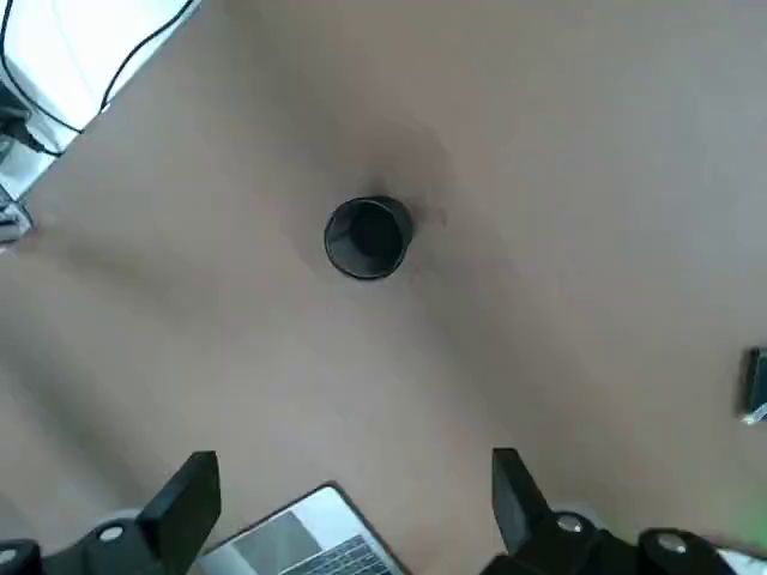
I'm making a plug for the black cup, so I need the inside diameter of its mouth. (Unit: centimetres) 8.0
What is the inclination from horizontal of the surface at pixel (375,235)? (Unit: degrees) 2
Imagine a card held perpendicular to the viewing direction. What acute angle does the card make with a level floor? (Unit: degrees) 18
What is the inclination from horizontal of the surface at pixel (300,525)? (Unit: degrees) 1
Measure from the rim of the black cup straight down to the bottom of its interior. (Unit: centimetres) 7.8
